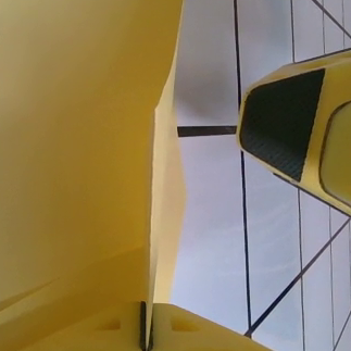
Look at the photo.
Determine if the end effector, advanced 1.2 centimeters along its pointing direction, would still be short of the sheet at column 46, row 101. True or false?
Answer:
True
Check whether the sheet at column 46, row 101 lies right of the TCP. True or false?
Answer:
False
